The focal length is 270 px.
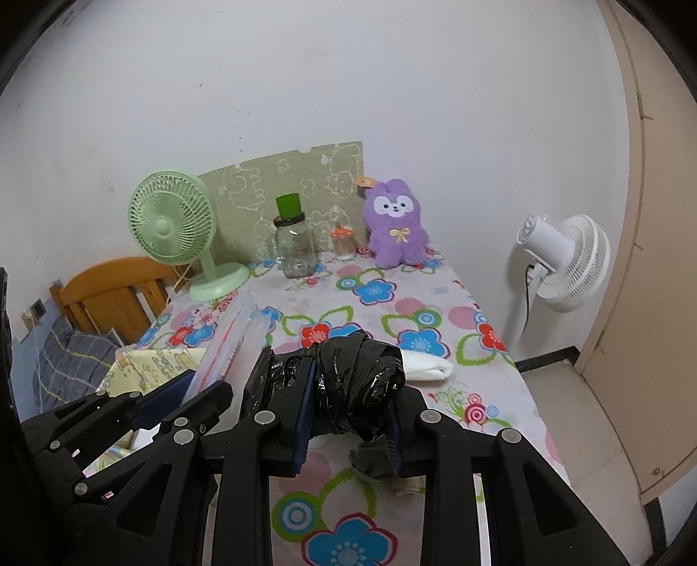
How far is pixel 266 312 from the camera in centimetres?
50.2

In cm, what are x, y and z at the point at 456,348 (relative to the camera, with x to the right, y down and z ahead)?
(15.8, 7.2, 35.9)

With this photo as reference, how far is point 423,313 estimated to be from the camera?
43.9 centimetres

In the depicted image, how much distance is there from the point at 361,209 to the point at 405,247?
0.181 meters

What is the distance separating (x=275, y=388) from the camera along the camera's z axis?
11.5 centimetres

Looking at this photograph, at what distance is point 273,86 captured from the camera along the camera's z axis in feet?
1.585

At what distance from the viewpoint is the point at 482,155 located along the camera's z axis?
1.897 feet

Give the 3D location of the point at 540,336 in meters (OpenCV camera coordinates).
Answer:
(0.850, 0.168, 0.941)

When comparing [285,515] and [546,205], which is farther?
[546,205]

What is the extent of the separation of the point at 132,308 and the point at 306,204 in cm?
76.1

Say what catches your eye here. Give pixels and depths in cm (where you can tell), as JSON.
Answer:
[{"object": "crumpled black plastic bag", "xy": [357, 379]}, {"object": "white floor fan", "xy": [566, 261], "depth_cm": 51.7}, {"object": "floral tablecloth", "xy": [392, 304], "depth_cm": 47.3}, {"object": "white rolled cloth", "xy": [429, 368], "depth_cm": 27.2}]

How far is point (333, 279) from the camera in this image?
58.0 cm

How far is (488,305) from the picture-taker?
2.736 ft

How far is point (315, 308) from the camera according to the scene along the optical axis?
497mm

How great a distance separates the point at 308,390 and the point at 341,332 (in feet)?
1.103

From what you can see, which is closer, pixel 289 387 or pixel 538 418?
pixel 289 387

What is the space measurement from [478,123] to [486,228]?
0.308m

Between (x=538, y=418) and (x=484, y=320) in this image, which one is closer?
(x=538, y=418)
